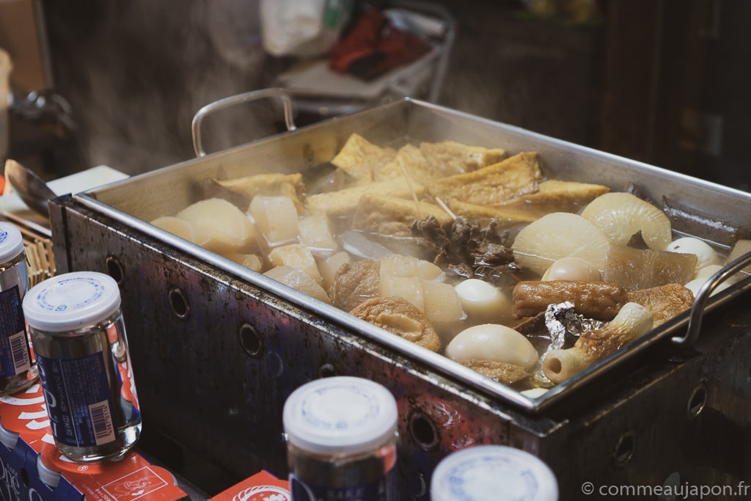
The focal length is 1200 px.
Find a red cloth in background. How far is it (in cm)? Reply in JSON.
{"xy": [375, 48], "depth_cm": 189.4}
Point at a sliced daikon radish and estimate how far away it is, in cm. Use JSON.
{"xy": [559, 242], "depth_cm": 94.2}
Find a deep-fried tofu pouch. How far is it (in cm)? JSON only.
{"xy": [354, 195], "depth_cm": 103.5}
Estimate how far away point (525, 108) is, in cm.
185.0
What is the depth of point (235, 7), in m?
1.997
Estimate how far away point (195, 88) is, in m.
2.220
